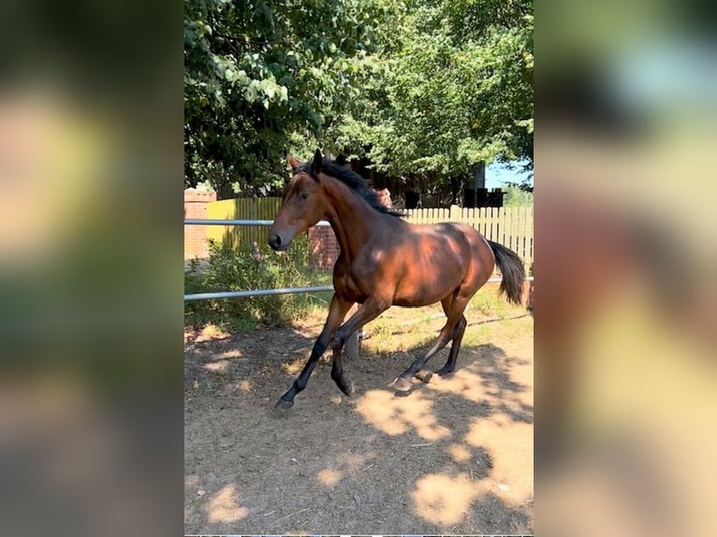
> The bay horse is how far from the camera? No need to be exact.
16 ft
